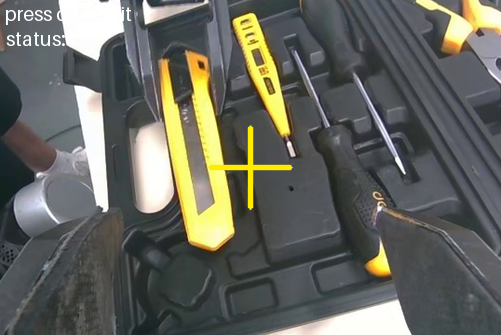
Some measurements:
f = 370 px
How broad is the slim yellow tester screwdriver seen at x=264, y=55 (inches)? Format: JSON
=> {"answer_in": 0.6}
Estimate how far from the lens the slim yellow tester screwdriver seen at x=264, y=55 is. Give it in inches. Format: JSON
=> {"answer_in": 9.7}
